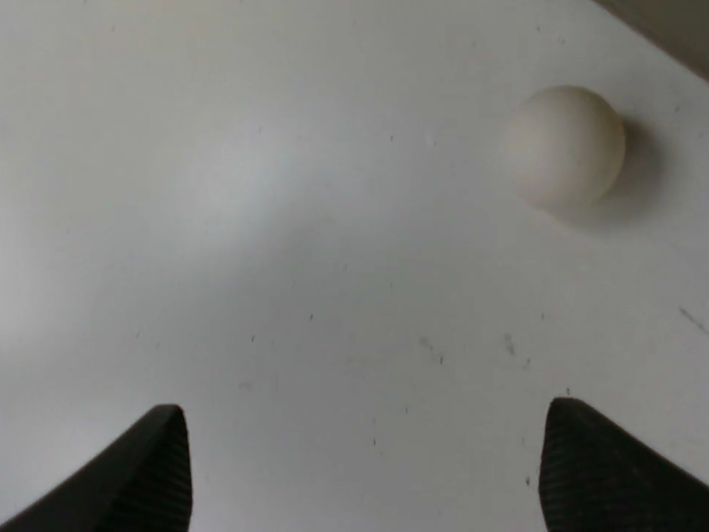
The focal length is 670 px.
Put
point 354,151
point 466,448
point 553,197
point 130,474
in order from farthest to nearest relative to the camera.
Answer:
point 354,151
point 466,448
point 553,197
point 130,474

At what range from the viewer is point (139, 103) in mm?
325

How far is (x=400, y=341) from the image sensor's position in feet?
0.886

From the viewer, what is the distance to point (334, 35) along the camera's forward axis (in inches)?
11.51

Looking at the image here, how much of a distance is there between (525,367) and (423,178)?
0.278 feet

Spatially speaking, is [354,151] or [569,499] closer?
[569,499]

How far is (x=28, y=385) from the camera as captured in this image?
33.3cm

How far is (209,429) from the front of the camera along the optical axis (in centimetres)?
29.6

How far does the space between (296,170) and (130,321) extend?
10.8 centimetres

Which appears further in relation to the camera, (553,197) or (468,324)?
(468,324)

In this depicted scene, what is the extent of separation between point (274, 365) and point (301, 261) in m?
0.046

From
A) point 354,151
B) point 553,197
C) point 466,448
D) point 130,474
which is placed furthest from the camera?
point 354,151

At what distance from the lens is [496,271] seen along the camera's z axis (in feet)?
0.854

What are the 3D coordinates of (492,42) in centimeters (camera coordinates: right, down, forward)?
(5.5, -8.9, 26.9)

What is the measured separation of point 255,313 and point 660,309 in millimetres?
161

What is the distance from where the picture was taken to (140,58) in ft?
1.072

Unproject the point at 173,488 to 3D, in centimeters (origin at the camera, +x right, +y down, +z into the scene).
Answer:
(-3.0, 3.6, 10.9)

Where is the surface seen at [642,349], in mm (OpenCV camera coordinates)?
(102, 30, 240)

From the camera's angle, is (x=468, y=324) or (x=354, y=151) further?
(x=354, y=151)

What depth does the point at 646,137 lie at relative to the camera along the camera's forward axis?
0.811ft

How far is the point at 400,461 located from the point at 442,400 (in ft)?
0.097

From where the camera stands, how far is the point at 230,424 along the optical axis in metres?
0.292

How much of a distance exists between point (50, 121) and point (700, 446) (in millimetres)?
325
